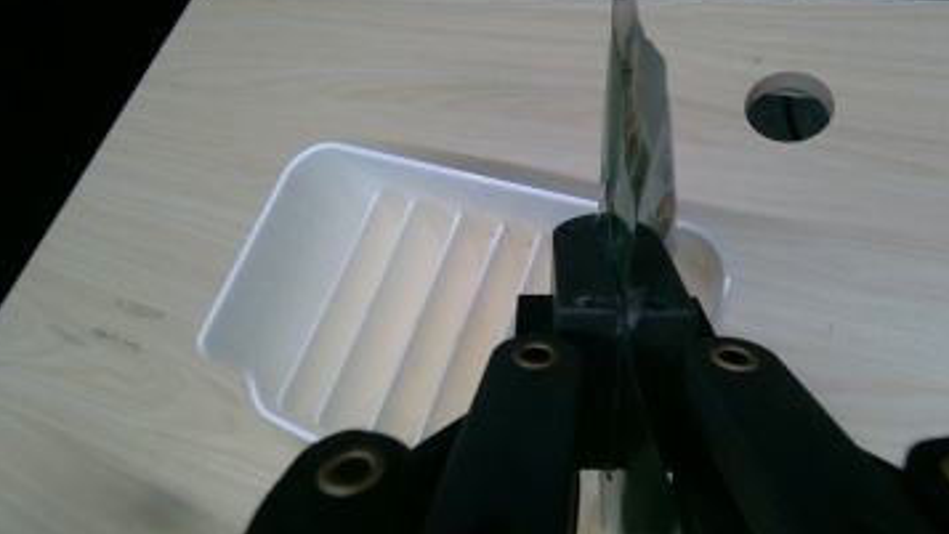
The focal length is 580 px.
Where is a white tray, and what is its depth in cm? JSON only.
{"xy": [394, 253], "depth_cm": 30.6}
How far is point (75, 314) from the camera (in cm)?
44.0
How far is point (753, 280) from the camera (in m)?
0.307
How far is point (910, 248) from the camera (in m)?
0.291
